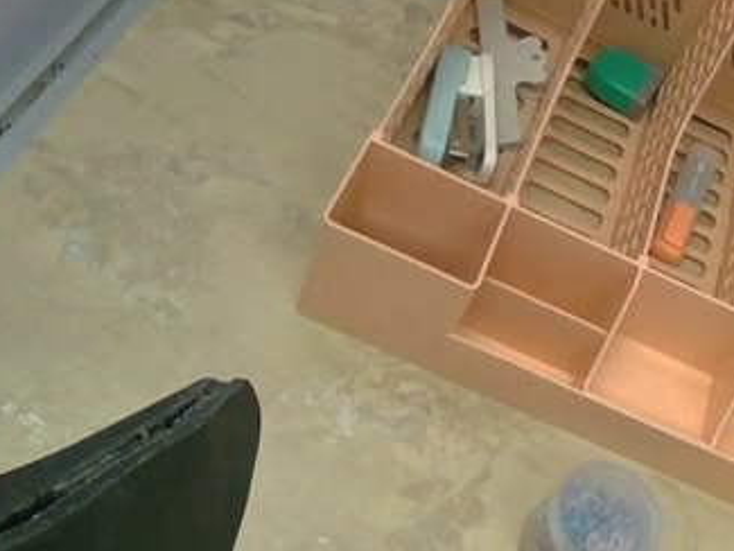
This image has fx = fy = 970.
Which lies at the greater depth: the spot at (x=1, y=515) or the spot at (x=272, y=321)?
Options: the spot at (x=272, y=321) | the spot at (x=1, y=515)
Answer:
the spot at (x=272, y=321)
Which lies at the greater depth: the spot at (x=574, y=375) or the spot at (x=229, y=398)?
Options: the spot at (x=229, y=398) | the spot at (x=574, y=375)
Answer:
the spot at (x=574, y=375)
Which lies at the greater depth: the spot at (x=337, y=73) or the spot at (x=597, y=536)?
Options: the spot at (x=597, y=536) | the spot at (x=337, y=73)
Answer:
the spot at (x=337, y=73)
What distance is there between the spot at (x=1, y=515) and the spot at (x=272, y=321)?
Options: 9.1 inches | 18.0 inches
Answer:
18.0 inches
